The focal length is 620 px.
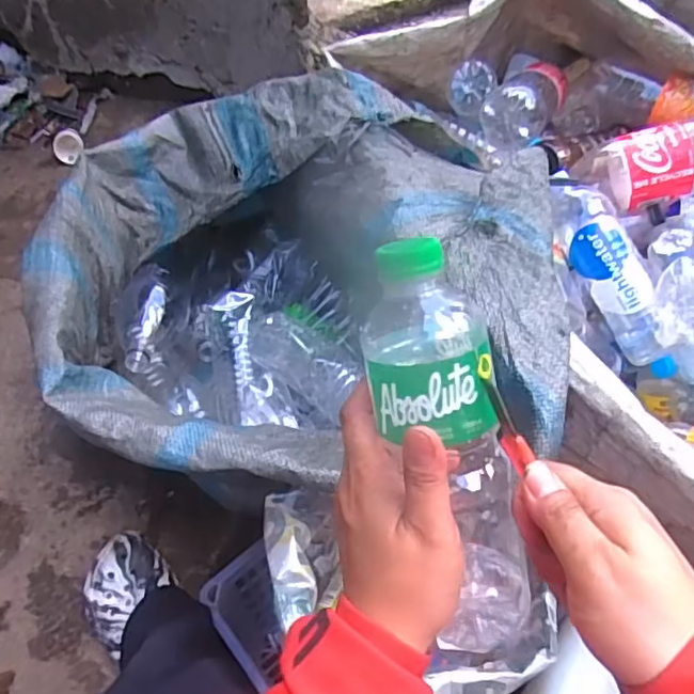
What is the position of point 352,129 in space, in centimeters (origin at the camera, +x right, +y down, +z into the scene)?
(0.7, -25.6, 73.0)

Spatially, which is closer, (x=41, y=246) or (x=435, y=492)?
(x=435, y=492)

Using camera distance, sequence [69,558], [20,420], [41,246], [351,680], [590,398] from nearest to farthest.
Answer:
[351,680] < [590,398] < [41,246] < [69,558] < [20,420]

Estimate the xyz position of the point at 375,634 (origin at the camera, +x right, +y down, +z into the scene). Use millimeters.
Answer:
(13, 128, 275)

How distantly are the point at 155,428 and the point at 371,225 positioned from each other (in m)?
0.309

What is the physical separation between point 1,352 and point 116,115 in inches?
40.05

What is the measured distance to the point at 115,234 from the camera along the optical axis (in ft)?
2.891

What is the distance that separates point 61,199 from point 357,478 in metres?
0.637

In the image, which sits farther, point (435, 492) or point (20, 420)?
point (20, 420)

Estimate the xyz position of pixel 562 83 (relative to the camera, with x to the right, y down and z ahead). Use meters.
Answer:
(0.336, -0.411, 0.970)

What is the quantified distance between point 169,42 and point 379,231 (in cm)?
122.2

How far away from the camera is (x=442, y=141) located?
2.724ft

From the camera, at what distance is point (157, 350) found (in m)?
0.906

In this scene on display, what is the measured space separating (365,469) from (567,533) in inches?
3.73

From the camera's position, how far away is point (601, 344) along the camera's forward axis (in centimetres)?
87.9

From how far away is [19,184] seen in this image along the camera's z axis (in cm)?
160.9

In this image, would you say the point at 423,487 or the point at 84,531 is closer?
the point at 423,487

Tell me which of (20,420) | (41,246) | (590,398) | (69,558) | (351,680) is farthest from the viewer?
(20,420)

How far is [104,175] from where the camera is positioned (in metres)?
0.872

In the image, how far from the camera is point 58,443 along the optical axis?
914 millimetres

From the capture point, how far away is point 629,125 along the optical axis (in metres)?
0.940

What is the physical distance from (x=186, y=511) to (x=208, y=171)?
48.2cm

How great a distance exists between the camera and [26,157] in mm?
1700
